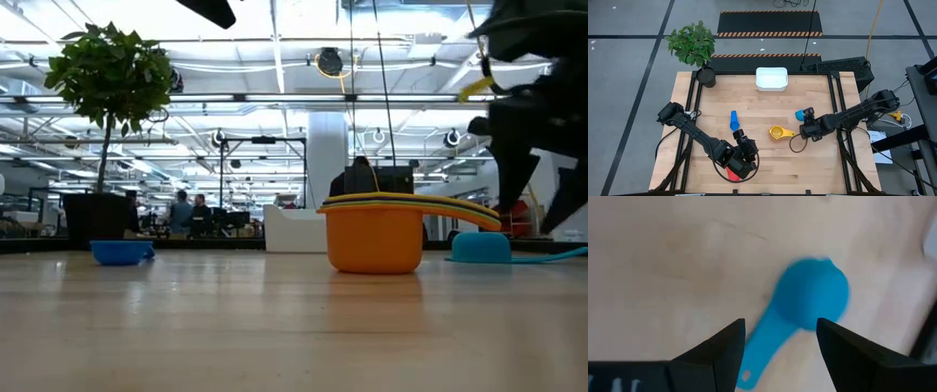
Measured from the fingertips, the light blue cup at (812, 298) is 1.7 inches away.
